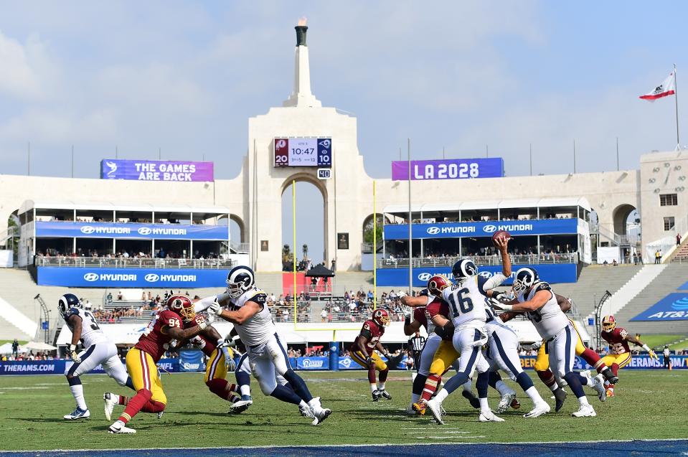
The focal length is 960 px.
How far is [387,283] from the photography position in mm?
73000

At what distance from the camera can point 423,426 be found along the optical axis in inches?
564

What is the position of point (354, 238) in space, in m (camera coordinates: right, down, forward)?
(0.89, 0.83, 79.31)

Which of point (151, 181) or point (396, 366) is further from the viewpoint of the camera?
point (151, 181)

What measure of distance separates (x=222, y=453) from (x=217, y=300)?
11.4ft

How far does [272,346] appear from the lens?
48.0 ft

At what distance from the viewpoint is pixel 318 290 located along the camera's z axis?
69.4 metres

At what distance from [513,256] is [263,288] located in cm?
1849

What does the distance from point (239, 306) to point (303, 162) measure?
212ft

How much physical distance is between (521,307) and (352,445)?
462cm

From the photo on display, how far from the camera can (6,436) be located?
1366 cm

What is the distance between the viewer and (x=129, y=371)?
14.8 m

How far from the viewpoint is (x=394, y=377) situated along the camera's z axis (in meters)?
35.8

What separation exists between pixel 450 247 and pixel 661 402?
182 feet

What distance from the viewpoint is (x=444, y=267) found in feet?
236

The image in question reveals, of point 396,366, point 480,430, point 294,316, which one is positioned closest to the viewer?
point 480,430

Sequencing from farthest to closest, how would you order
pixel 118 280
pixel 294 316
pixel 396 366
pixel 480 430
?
pixel 118 280 > pixel 294 316 > pixel 396 366 > pixel 480 430

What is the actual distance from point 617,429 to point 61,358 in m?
42.7

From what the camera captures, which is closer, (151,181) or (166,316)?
(166,316)

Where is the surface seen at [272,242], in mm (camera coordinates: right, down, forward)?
(-5886, 1118, 78375)

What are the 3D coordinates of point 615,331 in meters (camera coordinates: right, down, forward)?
(6.64, 2.52, 23.31)

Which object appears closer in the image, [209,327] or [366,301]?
[209,327]

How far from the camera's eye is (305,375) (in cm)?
3978
